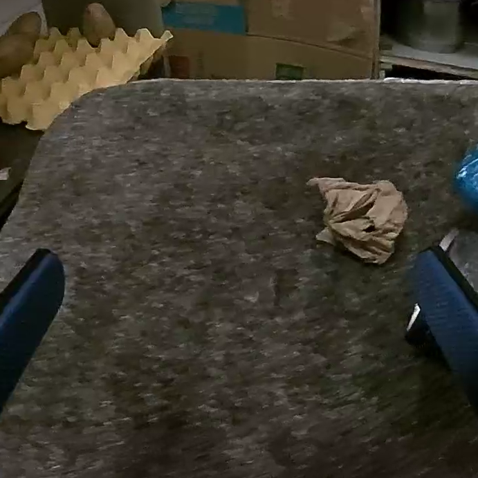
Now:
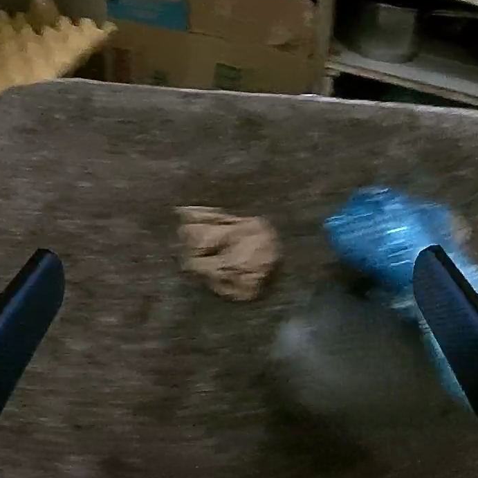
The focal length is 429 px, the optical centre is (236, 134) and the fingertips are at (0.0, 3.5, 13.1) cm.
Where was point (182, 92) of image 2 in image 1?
[270, 83]
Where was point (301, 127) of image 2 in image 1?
[392, 106]
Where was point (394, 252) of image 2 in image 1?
out of view
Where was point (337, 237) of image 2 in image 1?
[469, 186]
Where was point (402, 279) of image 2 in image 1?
out of view
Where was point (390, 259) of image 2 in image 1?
out of view
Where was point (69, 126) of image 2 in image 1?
[166, 121]
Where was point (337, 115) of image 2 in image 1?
[422, 93]
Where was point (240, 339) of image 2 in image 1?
[378, 301]
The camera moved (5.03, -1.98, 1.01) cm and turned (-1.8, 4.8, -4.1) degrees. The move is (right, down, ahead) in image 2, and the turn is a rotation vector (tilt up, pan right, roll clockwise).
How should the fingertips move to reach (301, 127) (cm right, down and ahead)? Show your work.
Same point in image 1: (392, 106)
Lens distortion: too large to triangulate
Estimated depth ≈ 33.4 cm
Right of the camera = (x - centre x) · depth / focal length = (301 - 236) · 33.4 / 429 = 5.1 cm
Down from the camera = (y - centre y) · depth / focal length = (127 - 134) · 33.4 / 429 = -0.5 cm
Offset = (right, down, depth) - fingertips = (5.1, -0.5, 33.4) - (0.0, 3.5, 13.1) = (5.1, -4.0, 20.3) cm
Between the fingers? no
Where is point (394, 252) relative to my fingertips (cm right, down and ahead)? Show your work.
Same point in image 1: out of view, so can't triangulate
Estimated depth ≈ 17.2 cm
Right of the camera ≈ 6.9 cm
Down from the camera ≈ 5.1 cm
Offset = (right, down, depth) - fingertips = (6.9, 5.1, 17.2) - (0.0, 3.5, 13.1) = (6.9, 1.6, 4.1) cm
Between the fingers? no
